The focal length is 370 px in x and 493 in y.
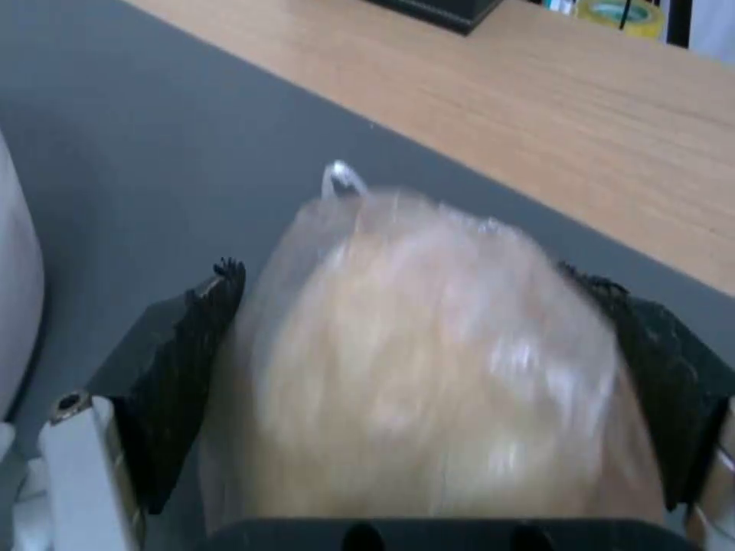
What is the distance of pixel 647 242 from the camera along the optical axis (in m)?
0.17

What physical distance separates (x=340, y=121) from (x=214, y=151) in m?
0.07

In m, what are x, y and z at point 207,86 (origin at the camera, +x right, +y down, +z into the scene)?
(-0.096, -0.084, 0.220)

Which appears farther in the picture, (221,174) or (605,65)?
(605,65)

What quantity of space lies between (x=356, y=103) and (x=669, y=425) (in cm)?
18.6

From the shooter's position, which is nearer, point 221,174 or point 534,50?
point 221,174

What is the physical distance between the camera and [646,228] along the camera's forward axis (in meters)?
0.17

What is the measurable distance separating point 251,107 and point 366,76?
75 millimetres

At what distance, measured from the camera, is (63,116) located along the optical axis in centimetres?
19.8

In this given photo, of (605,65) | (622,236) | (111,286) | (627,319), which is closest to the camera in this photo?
(627,319)

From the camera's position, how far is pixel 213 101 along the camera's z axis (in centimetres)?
21.1

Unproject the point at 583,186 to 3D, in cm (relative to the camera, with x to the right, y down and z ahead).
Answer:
(10.7, -3.4, 18.7)

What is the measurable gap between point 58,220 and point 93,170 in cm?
2.8

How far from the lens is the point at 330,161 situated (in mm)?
184

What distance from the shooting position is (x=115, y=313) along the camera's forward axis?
13.2cm

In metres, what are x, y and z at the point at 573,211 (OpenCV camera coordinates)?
(0.096, -0.023, 0.175)

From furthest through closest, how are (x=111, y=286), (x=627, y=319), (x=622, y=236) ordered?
(x=622, y=236) → (x=111, y=286) → (x=627, y=319)

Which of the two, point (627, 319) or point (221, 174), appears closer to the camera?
point (627, 319)

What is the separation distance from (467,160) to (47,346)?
18.4cm

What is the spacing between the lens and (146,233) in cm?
15.3

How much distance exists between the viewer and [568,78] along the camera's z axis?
0.26 m

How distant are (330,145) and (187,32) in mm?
149

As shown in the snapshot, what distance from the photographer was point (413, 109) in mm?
218
